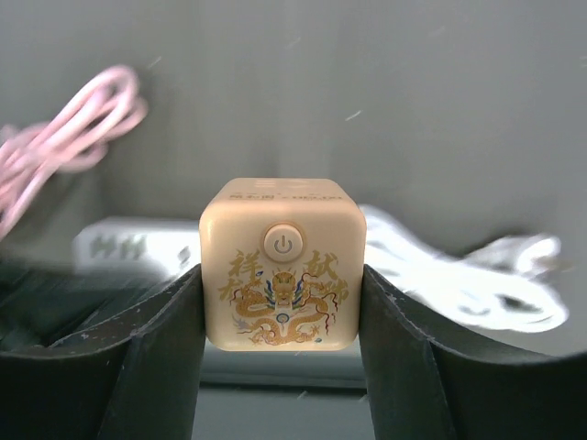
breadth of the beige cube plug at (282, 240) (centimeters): 5.5
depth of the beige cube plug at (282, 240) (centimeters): 11.8
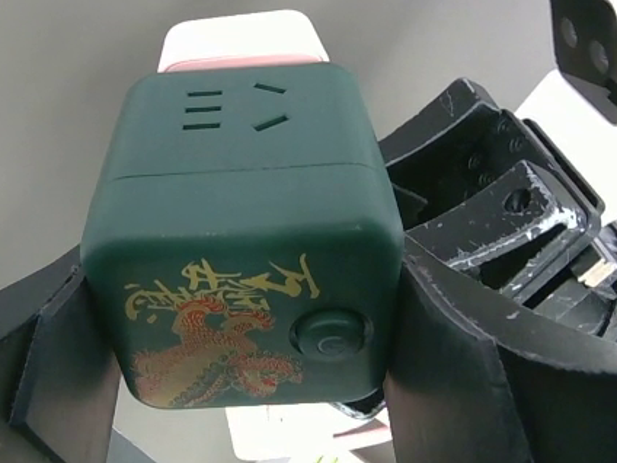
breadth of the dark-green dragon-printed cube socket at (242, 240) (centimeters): 5.6
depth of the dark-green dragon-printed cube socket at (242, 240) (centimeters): 9.7
